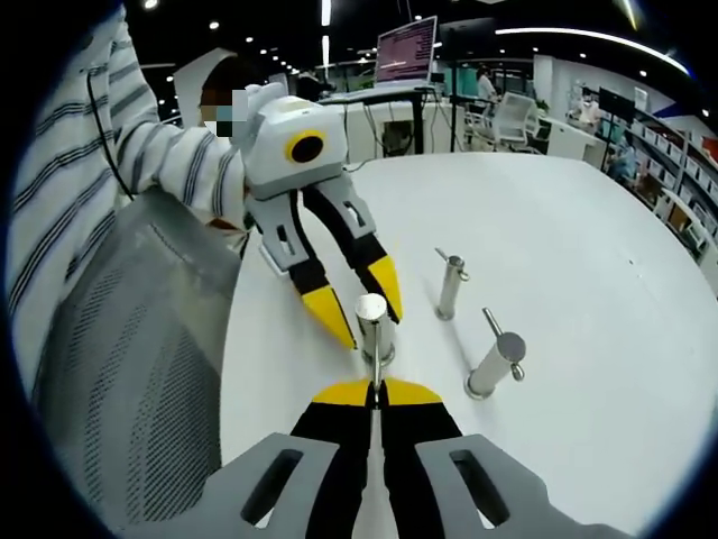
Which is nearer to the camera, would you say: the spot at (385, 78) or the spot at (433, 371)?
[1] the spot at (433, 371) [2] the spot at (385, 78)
[1]
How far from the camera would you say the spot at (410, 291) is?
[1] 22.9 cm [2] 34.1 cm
[1]
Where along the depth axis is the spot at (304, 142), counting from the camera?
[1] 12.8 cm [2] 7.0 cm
[1]
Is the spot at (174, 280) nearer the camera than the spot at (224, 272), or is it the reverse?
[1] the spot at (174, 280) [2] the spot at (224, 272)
[1]
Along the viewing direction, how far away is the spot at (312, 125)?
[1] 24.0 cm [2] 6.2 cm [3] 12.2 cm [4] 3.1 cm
[3]
